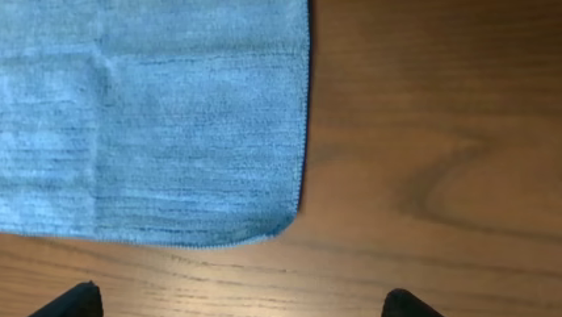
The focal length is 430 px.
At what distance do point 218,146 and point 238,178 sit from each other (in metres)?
0.025

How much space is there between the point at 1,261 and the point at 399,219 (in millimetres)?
301

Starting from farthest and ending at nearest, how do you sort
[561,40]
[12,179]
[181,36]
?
[12,179]
[181,36]
[561,40]

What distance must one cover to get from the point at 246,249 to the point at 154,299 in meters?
0.078

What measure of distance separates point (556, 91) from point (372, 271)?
14.4 centimetres

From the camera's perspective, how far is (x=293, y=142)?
27.2cm

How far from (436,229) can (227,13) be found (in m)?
0.188

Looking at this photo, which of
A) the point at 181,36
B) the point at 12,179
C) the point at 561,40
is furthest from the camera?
the point at 12,179

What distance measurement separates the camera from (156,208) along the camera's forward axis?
0.948 feet

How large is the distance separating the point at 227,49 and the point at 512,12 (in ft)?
0.551

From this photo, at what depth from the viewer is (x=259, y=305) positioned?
0.279 m

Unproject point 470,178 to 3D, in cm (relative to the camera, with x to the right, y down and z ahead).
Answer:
(10.9, 1.1, 25.6)

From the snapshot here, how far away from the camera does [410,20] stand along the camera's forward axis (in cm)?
26.3

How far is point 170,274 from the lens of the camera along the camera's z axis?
11.44 inches

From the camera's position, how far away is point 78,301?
0.290ft

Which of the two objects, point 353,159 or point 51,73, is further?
point 51,73

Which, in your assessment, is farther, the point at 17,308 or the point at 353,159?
the point at 17,308

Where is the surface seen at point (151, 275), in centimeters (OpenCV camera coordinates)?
(-9.2, 8.3, 29.3)

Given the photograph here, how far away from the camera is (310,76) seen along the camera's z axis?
27.4cm

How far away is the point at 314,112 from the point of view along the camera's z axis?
273 mm

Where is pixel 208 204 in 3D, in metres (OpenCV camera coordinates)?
(-0.049, 0.031, 0.281)

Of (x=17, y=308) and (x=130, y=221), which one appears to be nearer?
(x=130, y=221)

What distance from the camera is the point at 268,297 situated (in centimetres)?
27.8
